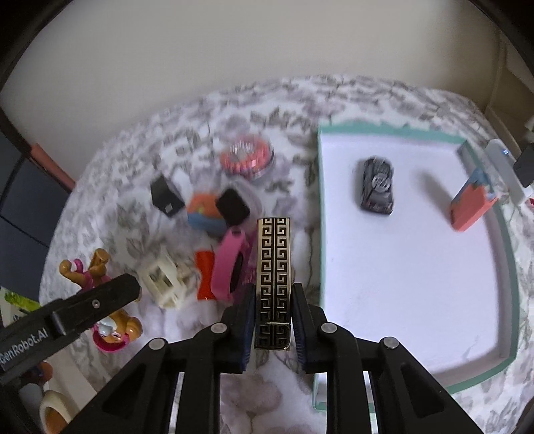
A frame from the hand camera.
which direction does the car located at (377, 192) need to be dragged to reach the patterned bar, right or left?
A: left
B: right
A: left
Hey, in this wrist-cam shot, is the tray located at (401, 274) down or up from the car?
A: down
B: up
A: down
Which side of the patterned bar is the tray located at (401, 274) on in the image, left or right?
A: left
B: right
B: right
